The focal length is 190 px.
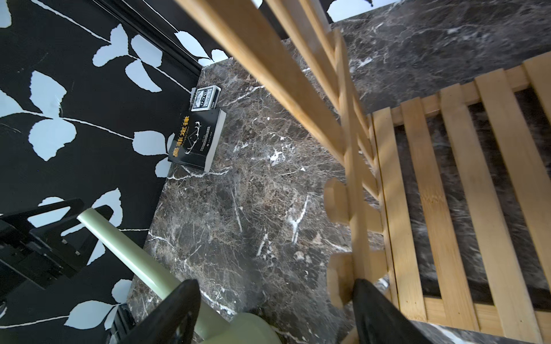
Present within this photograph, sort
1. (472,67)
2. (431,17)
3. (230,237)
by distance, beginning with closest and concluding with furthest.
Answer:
(472,67), (431,17), (230,237)

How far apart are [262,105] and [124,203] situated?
47.9 centimetres

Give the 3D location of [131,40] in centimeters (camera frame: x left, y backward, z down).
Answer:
(37.6, -51.0, -33.6)

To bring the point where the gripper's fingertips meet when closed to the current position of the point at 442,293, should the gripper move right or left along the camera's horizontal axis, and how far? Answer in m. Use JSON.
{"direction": "right", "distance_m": 0.147}

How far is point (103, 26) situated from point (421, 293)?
2.490ft

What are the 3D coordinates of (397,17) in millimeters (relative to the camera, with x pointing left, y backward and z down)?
(-179, -277, -214)

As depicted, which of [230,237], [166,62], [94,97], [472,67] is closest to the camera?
[472,67]

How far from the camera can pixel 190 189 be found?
49.4 cm

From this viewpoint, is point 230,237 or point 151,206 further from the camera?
point 151,206

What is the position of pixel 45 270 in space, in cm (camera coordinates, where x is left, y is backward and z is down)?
(27.5, -23.2, 10.5)

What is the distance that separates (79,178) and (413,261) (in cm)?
68.3

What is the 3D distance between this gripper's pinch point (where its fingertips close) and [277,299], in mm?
222

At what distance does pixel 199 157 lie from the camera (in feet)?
1.555

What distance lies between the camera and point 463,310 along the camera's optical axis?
0.517 feet

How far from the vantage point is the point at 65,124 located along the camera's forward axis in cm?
44.6

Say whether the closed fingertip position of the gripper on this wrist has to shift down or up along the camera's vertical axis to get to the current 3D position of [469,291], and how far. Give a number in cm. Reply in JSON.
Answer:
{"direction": "down", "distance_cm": 3.8}

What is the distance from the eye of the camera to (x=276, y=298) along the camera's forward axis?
28.5 centimetres

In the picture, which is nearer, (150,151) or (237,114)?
(237,114)

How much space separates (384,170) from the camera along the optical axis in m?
0.218

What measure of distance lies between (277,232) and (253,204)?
7.1 cm

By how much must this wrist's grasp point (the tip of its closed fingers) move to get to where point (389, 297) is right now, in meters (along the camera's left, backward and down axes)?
(-0.114, -0.093, 0.060)

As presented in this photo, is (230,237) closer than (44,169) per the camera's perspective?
Yes

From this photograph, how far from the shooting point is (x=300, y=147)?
32.4cm

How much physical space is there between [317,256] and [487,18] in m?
0.324

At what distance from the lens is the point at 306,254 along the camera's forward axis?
0.274 meters

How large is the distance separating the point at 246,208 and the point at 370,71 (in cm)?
29.0

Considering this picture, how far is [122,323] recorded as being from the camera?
1.755ft
